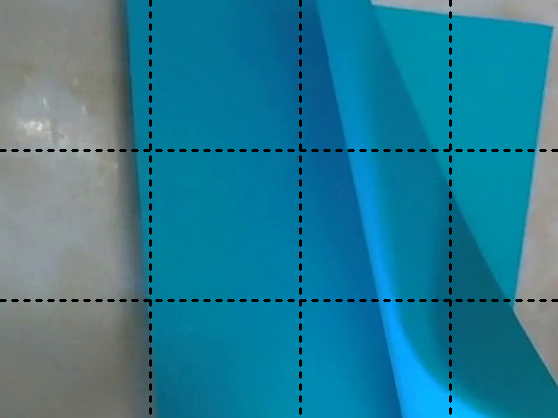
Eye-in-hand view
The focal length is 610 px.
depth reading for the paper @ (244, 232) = 11 centimeters
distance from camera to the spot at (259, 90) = 10 centimeters
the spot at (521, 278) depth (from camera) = 15 centimeters
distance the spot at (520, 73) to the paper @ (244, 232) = 8 centimeters
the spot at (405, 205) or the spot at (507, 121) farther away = the spot at (507, 121)
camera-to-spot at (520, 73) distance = 14 centimeters
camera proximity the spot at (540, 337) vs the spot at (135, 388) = the spot at (135, 388)
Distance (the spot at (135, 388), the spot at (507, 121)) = 10 centimeters
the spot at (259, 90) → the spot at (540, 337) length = 11 centimeters
